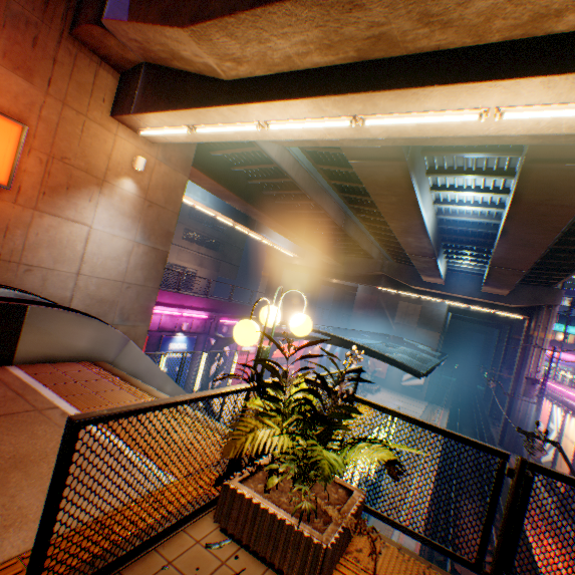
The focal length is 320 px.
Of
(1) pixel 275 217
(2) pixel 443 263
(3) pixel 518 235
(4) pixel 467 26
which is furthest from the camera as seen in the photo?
(2) pixel 443 263

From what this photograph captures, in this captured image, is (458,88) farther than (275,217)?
No

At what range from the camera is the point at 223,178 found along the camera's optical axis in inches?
757

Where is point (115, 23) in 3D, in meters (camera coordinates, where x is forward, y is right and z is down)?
(7.97, -4.08, -6.29)

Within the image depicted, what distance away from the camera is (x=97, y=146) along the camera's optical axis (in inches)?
391

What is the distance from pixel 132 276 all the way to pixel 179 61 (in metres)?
6.88

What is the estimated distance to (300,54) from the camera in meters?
6.36

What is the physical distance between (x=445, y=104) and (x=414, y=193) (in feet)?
25.6

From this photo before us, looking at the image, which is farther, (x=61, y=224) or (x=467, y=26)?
(x=61, y=224)

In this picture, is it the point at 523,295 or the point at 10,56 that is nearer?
the point at 10,56

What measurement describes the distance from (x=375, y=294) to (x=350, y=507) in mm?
44943

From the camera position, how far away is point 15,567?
2100 millimetres

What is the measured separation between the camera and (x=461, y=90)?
532 cm

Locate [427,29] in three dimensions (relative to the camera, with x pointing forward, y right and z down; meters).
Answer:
(5.12, 2.22, -4.06)

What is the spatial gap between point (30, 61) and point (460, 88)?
32.6 ft

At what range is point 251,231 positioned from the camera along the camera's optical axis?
1231 inches

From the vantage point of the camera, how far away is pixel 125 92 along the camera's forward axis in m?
9.86

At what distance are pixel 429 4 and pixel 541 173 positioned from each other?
7.27 meters

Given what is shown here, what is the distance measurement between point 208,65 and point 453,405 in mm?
55682

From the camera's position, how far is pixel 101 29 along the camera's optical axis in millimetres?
8657

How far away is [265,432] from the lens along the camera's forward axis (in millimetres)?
2663

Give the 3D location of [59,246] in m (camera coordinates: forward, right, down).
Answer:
(9.55, -6.60, -1.18)

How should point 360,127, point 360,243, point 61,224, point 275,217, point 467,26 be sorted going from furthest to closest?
point 360,243 > point 275,217 > point 61,224 > point 360,127 > point 467,26
